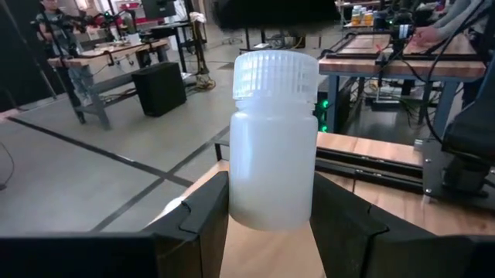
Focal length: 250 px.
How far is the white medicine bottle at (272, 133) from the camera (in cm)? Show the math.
True size: about 6.5 cm
Edges: (269, 230), (276, 50)
Apparent size = sqrt((276 - 269)^2 + (230 - 50)^2) = 180 px
Depth = focal length * true size / apparent size = 250 * 6.5 / 180 = 9.0 cm
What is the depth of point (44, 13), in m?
3.07
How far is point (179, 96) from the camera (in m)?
3.42
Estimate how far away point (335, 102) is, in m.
1.57
